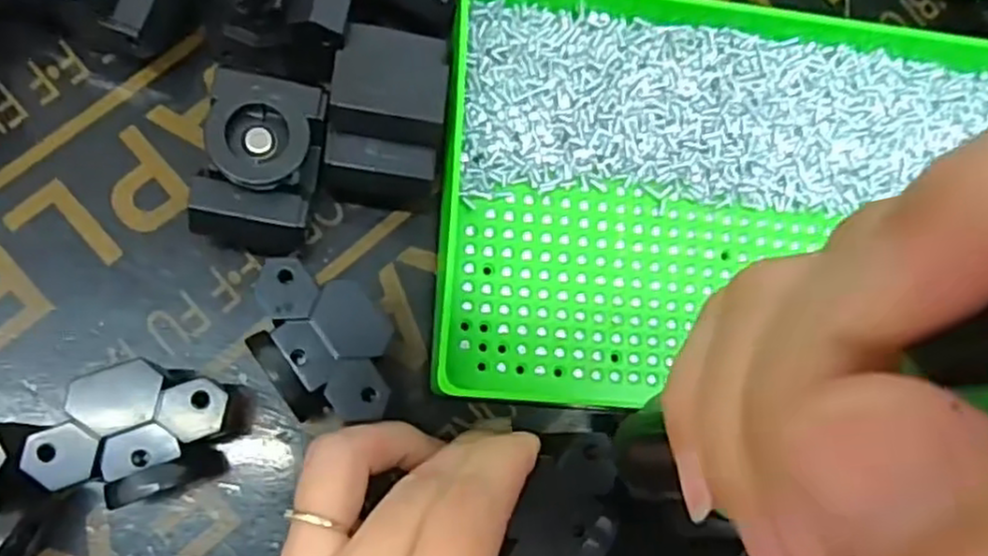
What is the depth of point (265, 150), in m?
0.230
